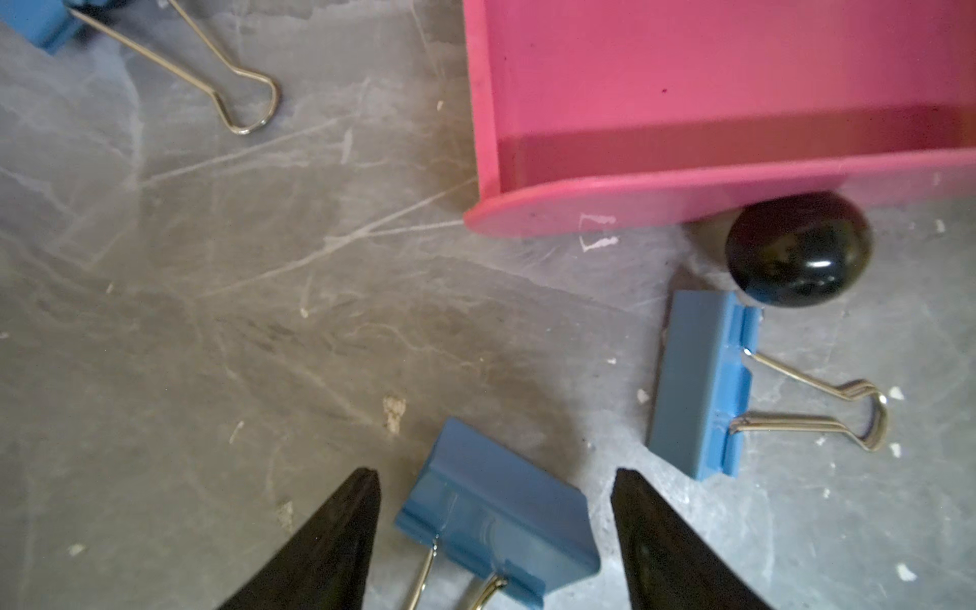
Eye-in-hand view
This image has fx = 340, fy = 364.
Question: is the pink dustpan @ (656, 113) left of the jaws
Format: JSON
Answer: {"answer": false}

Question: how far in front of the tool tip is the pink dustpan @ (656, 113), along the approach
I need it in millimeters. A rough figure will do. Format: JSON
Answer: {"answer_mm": 63}

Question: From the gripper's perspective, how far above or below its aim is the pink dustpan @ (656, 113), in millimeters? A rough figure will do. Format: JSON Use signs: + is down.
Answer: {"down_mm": -88}

